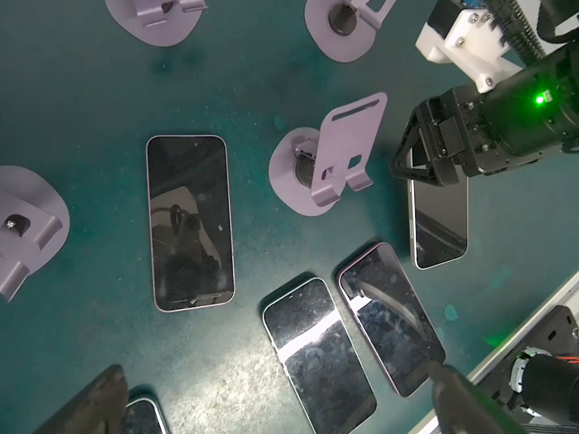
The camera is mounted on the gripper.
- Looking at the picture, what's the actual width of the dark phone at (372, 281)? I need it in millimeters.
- 72 mm.
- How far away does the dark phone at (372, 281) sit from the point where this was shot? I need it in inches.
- 13.1 in.
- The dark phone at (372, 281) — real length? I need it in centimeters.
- 14.7 cm.
